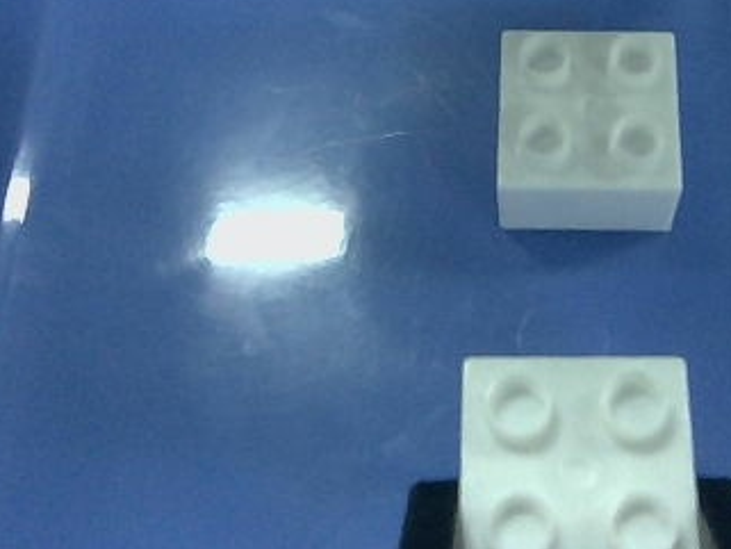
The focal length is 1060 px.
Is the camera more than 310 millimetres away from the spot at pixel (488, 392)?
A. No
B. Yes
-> A
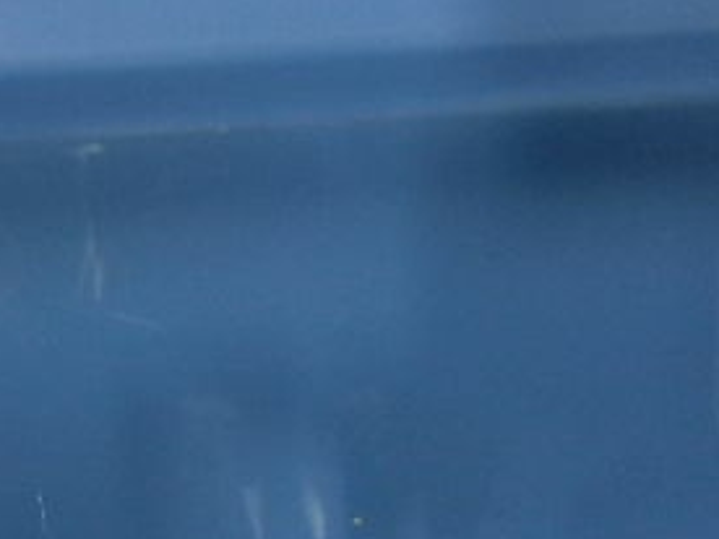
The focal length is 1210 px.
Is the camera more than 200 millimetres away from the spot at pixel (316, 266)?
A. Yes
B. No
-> B
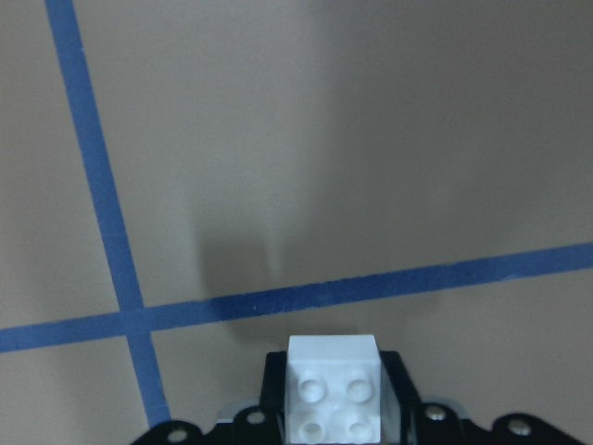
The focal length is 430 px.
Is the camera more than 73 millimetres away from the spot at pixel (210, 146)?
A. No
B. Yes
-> B
